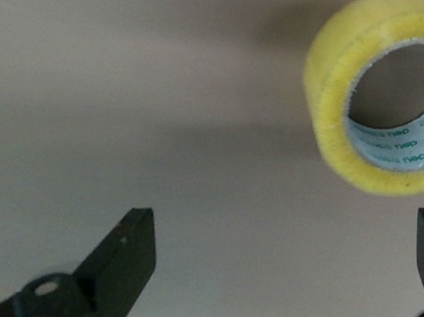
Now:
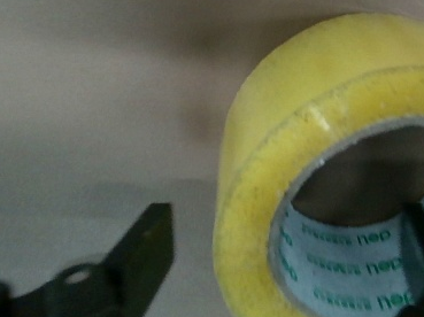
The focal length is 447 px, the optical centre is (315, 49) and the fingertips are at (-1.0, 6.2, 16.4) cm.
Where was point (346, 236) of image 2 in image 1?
[381, 132]
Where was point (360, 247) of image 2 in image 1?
[390, 137]
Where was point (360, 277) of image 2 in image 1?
[391, 150]
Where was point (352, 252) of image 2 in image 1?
[385, 140]
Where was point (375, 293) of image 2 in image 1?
[401, 156]
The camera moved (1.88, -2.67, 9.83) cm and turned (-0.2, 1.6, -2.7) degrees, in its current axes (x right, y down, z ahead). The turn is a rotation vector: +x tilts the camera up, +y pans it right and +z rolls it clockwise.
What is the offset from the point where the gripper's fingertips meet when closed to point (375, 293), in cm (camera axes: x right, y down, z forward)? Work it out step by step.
Same point in image 1: (401, 156)
Lens distortion: small
With the camera's turn undone = (401, 156) rotated by (0.2, -1.6, 2.7) degrees = (383, 157)
Shift in y = 157 - 293 = -136 px
Pixels from centre = 157 - 49 = 108 px
Depth = (focal length * move down - pixels from centre * move ahead) / shift = (447 * (-2.67) - 108 * 9.83) / (-136) = (-1193.49 - 1061.64) / (-136) = -2255.13 / (-136) = 16.6 cm
Right of the camera = (x - centre x) * depth / focal length = (375 - 315) * 16.6 / 447 = 2.2 cm
Down from the camera = (y - centre y) * depth / focal length = (293 - 49) * 16.6 / 447 = 9.1 cm
Offset = (right, down, depth) - fingertips = (2.2, 9.1, 16.6) - (-1.0, 6.2, 16.4) = (3.2, 2.9, 0.2) cm
Is that point where the fingertips would close? no
